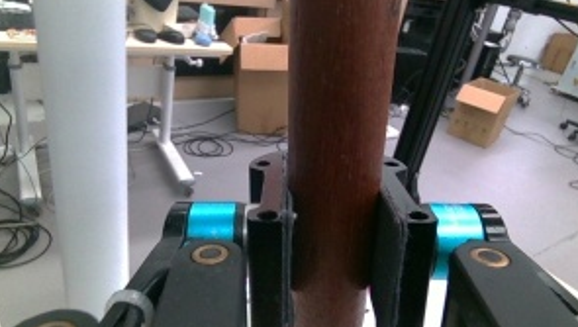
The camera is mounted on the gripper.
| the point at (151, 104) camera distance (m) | 2.4 |
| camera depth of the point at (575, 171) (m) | 2.8 |
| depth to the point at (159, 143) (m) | 2.0 |
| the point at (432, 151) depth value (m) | 2.7 |
